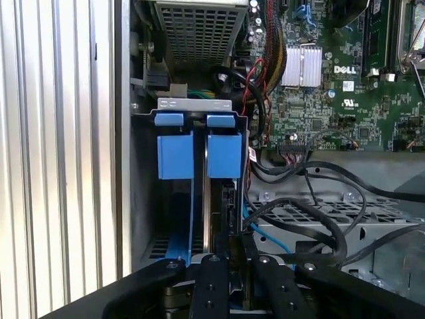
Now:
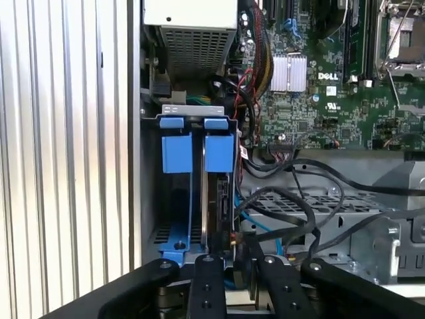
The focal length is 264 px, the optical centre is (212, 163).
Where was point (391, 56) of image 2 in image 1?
[416, 48]
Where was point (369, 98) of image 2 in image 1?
[390, 94]
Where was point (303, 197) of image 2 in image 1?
[316, 203]
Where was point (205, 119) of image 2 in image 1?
[208, 116]
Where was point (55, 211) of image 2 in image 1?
[44, 217]
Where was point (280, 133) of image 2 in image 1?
[292, 132]
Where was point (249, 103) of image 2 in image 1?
[259, 98]
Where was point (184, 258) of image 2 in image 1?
hidden
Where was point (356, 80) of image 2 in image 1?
[377, 73]
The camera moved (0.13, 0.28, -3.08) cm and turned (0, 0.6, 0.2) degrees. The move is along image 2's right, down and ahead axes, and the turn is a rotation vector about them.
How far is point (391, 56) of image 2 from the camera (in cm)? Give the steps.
Same point in image 1: (416, 48)
Lens distortion: small
Corrected for the turn = (416, 48) rotated by (0, -0.6, -0.2) degrees = (411, 48)
Shift in x = 411 - 391 = 20 px
Pixels from centre = 411 - 212 = 199 px
Depth = (focal length × move right - pixels from centre × move ahead) / shift = (264 × 0.13 - 199 × (-3.08)) / 20 = (34.32 - (-612.92)) / 20 = 647.24 / 20 = 32.4 cm
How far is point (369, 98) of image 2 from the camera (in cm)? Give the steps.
Same point in image 1: (390, 94)
Lens distortion: small
Corrected for the turn = (390, 94) rotated by (0, -0.6, -0.2) degrees = (386, 94)
Shift in x = 386 - 369 = 17 px
Pixels from centre = 386 - 212 = 174 px
Depth = (focal length × move right - pixels from centre × move ahead) / shift = (264 × 0.13 - 174 × (-3.08)) / 17 = (34.32 - (-535.92)) / 17 = 570.24 / 17 = 33.5 cm
